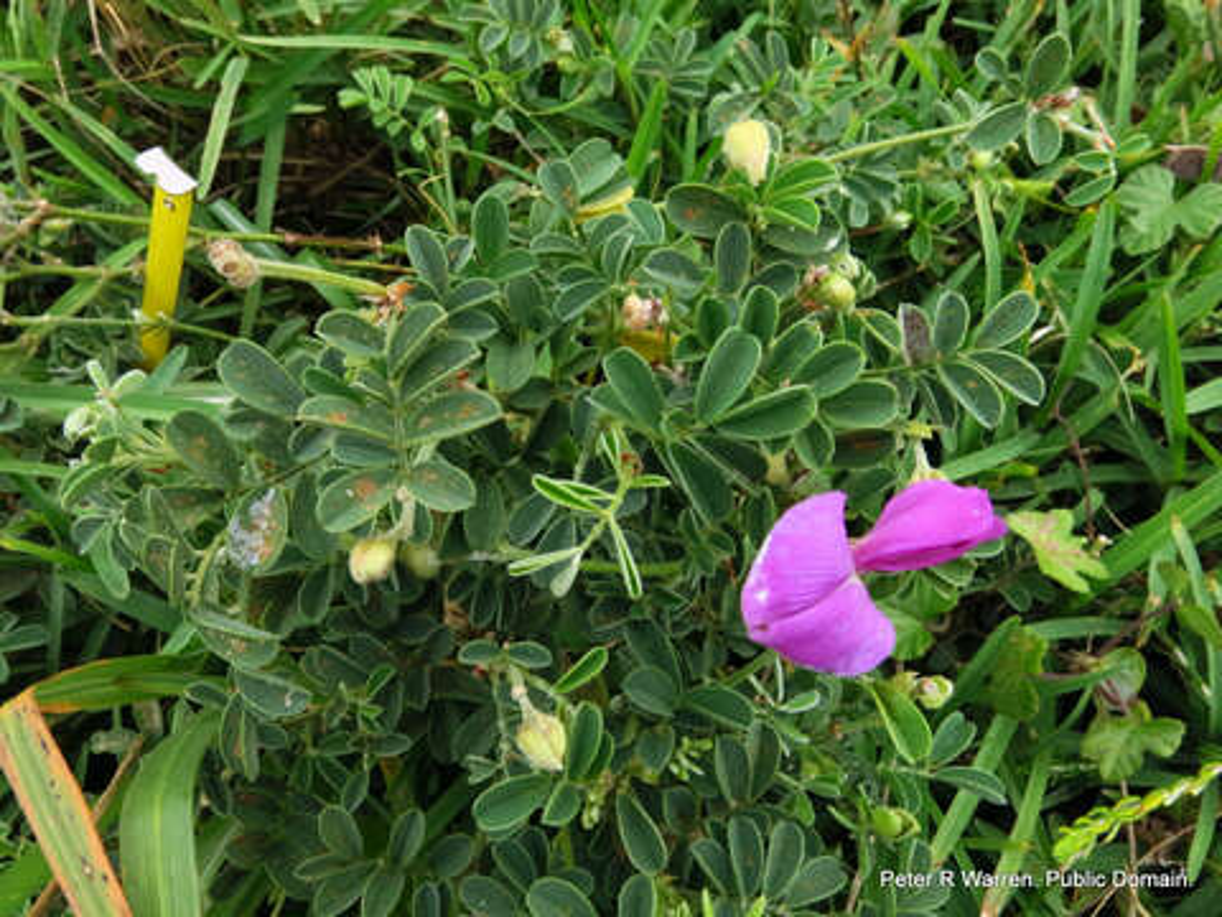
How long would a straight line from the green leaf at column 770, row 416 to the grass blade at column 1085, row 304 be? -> about 10.5cm
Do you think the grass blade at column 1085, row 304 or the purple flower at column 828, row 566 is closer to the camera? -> the purple flower
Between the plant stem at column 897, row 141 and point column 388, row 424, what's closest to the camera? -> point column 388, row 424
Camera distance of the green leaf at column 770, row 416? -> about 21.8cm
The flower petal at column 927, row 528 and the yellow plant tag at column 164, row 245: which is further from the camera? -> the yellow plant tag
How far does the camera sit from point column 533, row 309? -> about 23.6cm
